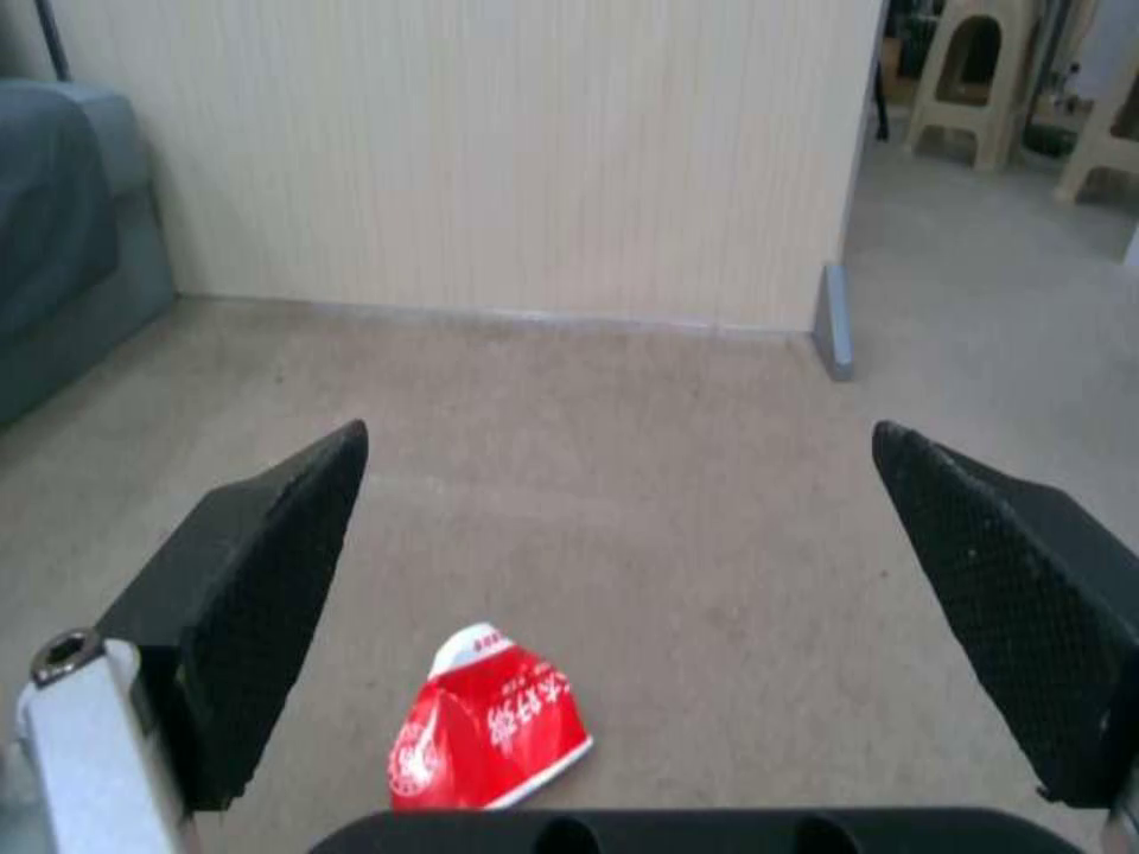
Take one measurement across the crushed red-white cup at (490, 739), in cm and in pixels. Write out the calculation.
Real size ≈ 12.8 cm
Endpoints: (414, 703), (559, 772)
Apparent size = √((559 - 414)² + (772 - 703)²) = 161 px
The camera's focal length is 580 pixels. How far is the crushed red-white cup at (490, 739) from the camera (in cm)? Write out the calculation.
Distance from the camera = focal length · real size / apparent size = 580 · 12.8 / 161 = 46.1 cm
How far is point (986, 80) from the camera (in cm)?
238.7
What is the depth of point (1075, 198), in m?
2.04
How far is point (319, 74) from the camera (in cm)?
97.7
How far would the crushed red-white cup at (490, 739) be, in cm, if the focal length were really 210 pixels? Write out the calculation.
Distance from the camera = focal length · real size / apparent size = 210 · 12.8 / 161 = 16.7 cm
